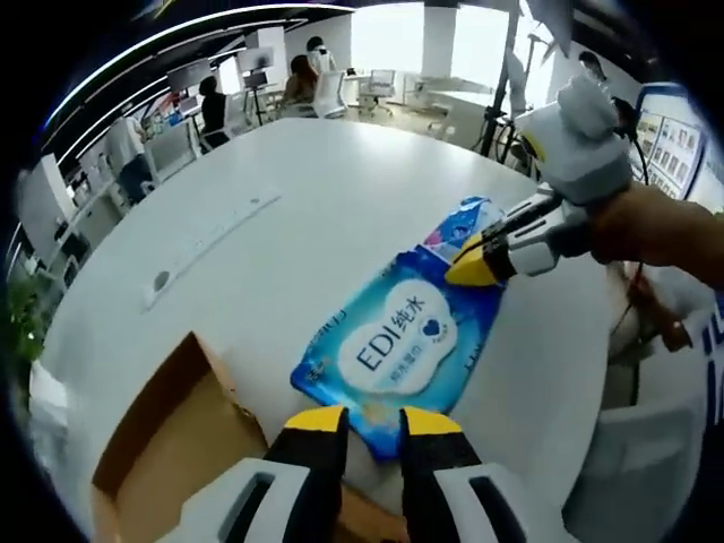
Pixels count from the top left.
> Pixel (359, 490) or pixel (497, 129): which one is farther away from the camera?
pixel (497, 129)
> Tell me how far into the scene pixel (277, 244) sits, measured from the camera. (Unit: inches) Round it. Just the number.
12
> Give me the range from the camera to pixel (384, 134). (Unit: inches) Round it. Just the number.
22
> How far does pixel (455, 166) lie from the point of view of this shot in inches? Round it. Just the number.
17
